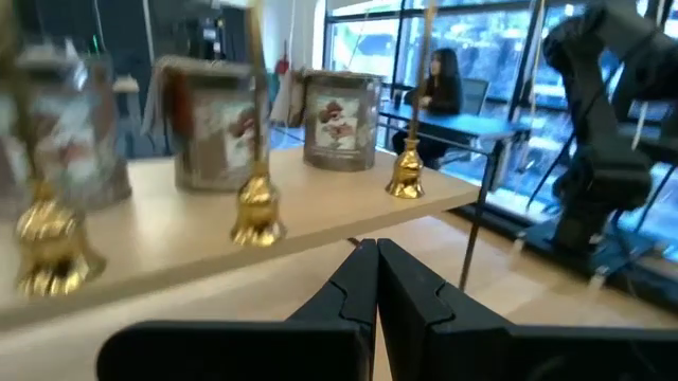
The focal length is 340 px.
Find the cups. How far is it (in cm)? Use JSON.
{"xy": [341, 116], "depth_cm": 32.0}
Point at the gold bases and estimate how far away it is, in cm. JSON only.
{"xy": [257, 212], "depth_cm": 19.6}
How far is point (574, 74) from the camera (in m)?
0.490
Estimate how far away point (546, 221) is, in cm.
56.0
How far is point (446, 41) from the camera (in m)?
3.453
